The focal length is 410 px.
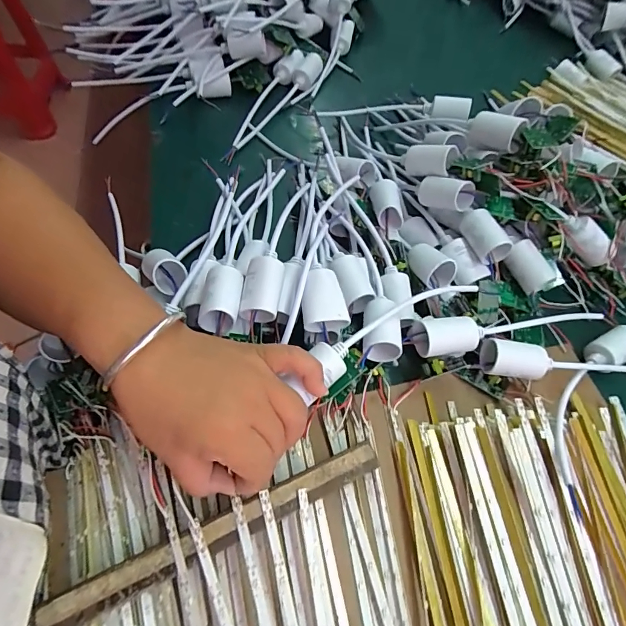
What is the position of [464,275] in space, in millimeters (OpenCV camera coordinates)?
(129, -32, 349)

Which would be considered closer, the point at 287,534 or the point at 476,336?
the point at 287,534

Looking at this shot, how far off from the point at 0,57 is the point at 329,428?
63.42 inches

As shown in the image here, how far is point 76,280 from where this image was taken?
25.7cm

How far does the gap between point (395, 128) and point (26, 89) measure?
1.408 meters

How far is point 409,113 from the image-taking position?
49.7 centimetres

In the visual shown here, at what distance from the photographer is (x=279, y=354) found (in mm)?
257

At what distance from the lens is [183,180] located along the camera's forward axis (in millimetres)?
431

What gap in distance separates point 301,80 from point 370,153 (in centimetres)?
16.6

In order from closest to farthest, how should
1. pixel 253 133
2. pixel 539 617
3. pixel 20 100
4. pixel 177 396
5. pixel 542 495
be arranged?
pixel 177 396, pixel 539 617, pixel 542 495, pixel 253 133, pixel 20 100

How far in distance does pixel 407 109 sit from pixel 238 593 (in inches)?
20.08

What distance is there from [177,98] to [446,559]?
0.538m

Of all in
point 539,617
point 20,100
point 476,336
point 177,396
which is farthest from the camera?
point 20,100

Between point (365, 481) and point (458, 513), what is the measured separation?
0.213ft

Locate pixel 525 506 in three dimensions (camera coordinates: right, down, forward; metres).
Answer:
(0.140, 0.128, 0.271)

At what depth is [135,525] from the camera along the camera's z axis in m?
0.264

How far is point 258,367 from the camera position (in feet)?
0.823

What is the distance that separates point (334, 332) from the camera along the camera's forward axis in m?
0.308

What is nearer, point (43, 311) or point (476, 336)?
point (43, 311)

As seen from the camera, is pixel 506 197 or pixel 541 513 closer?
pixel 541 513

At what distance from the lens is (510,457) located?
0.287m

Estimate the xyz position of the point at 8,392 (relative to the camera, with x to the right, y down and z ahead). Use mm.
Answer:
(-161, 42, 217)

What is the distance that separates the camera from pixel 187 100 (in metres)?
0.493
